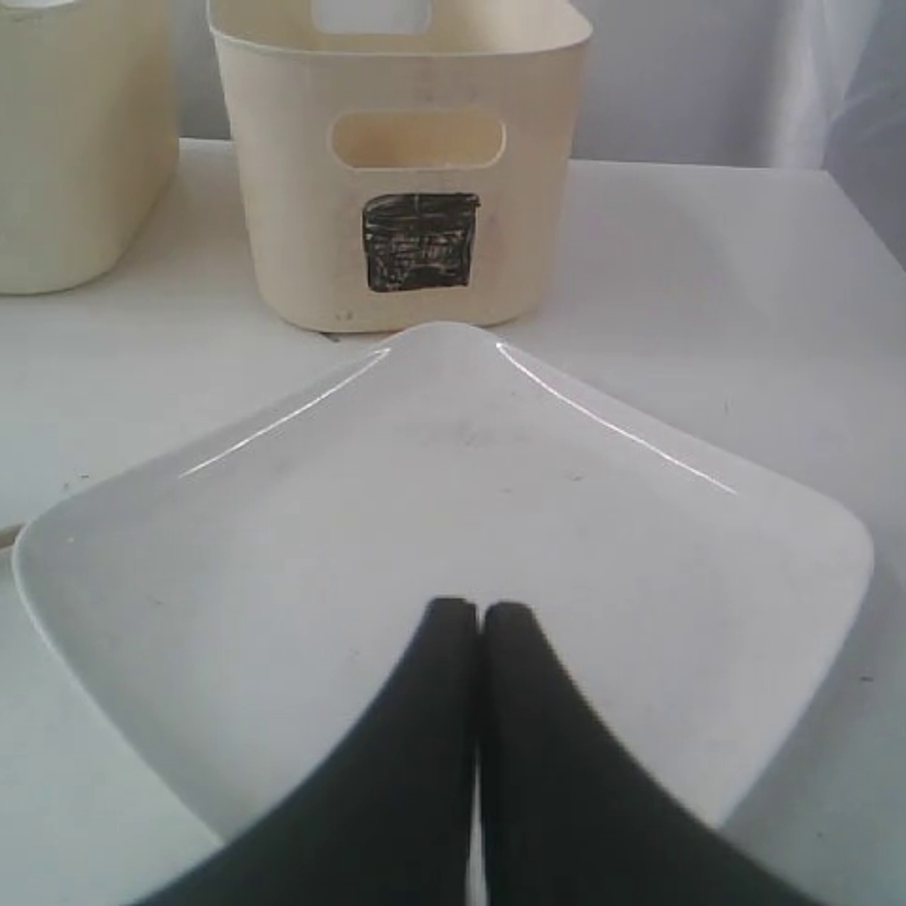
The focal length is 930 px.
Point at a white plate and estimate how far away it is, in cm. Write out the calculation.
Pixel: (231, 593)
Endpoints: (22, 588), (871, 565)
Size in the image = √((871 - 22)² + (588 - 565)²) = 849 px
Physical size ≈ 31.3 cm
Distance = focal length × physical size / size in the image = 930 × 31.3 / 849 = 34.3 cm
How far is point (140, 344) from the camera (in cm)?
49.2
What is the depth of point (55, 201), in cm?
49.1
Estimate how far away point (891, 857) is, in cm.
27.7
